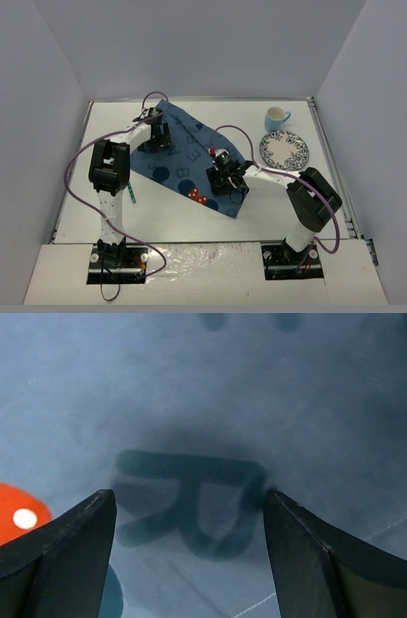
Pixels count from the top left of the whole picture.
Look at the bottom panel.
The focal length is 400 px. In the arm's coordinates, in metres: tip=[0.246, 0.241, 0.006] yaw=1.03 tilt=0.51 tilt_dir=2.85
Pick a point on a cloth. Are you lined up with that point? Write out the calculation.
Cloth: pixel (321, 355)
Spot straight below the gripper: (188, 497)
Error right in the picture ≈ 0.043 m
Error up in the picture ≈ 0.054 m
Picture right, in the arm's axes = (cos(yaw), sin(yaw)) = (cos(1.03), sin(1.03)) = (0.515, 0.857)
Picture up, in the arm's axes = (-sin(yaw), cos(yaw)) = (-0.857, 0.515)
Move = error right * picture right + error up * picture up = 0.043 * (0.515, 0.857) + 0.054 * (-0.857, 0.515) = (-0.024, 0.065) m
Target = tip + move = (0.246, 0.241) + (-0.024, 0.065) = (0.222, 0.306) m
Distance to move = sqrt((-0.024)^2 + 0.065^2) = 0.069 m
Lined up (within 0.02 m)? 0.069 >= 0.02, so no
